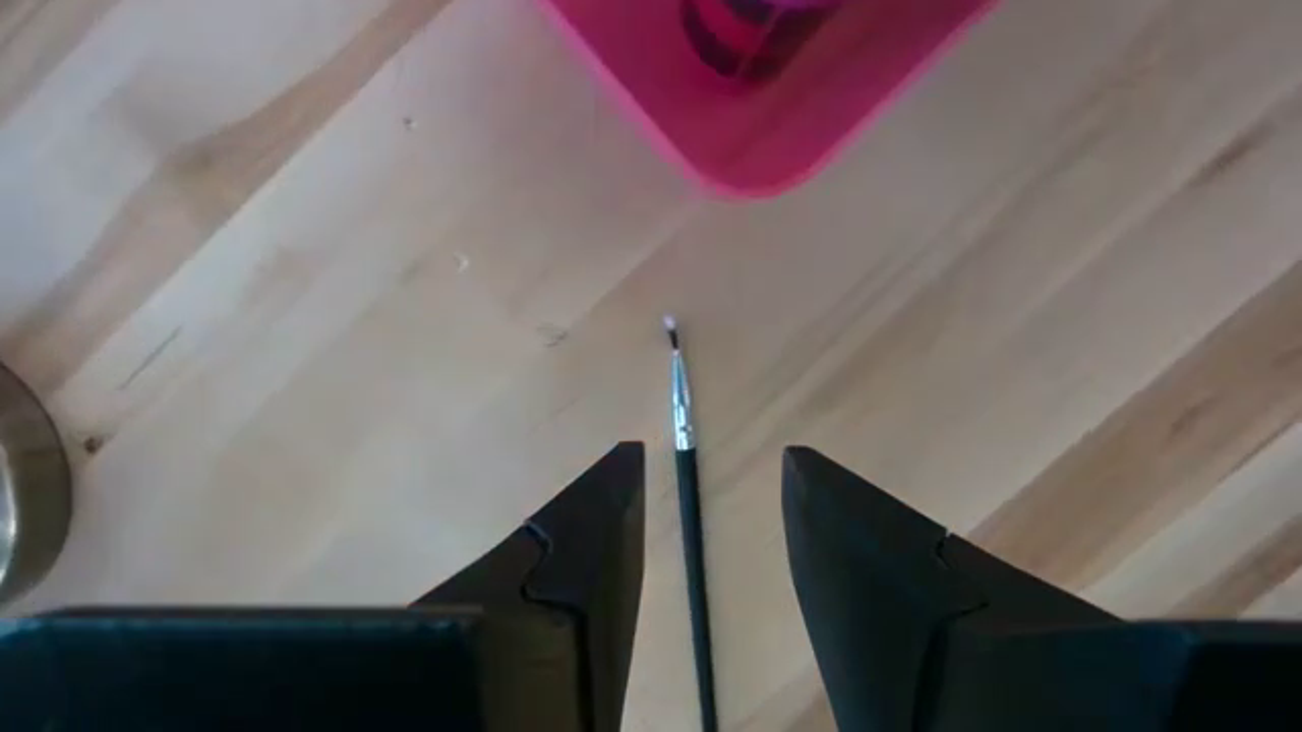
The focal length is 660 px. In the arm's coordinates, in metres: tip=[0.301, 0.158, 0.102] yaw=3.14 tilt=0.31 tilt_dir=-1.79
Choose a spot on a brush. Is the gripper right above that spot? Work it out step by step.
Brush: pixel (686, 489)
Spot straight below the gripper: (668, 421)
Offset right in the picture ≈ 0.006 m
Offset up in the picture ≈ -0.021 m
Picture right, in the arm's axes = (cos(yaw), sin(yaw)) = (cos(3.14), sin(3.14)) = (-1.000, 0.002)
Picture up, in the arm's axes = (-sin(yaw), cos(yaw)) = (-0.002, -1.000)
Move = offset right · picture right + offset up · picture up = 0.006 · (-1.000, 0.002) + (-0.021) · (-0.002, -1.000) = (-0.006, 0.021) m
New position = tip + move = (0.301, 0.158) + (-0.006, 0.021) = (0.295, 0.179) m
Length of the move = √((-0.006)² + 0.021²) = 0.022 m
Lined up (within 0.02 m)? 0.022 ≥ 0.02, so no
